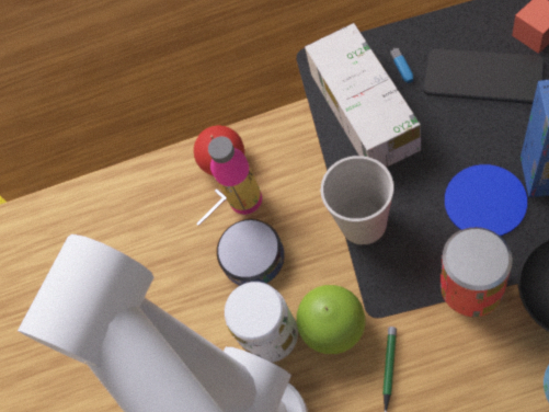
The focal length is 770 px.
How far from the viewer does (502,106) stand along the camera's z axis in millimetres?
1042

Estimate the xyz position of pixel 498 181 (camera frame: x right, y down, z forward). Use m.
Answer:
(0.286, -0.032, 0.995)

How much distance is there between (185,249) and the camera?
1.038 meters

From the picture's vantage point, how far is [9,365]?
3.326 ft

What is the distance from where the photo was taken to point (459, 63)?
1.072m

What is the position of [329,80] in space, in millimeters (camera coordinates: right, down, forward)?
(73, -167, 1024)

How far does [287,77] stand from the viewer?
5.262ft

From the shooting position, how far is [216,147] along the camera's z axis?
0.921 m

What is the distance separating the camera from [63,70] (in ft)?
4.564

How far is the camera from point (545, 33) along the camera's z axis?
1.030m

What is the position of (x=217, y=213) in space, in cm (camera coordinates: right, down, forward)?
(-7.8, 1.0, 105.2)

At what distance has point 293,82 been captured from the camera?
64.04 inches
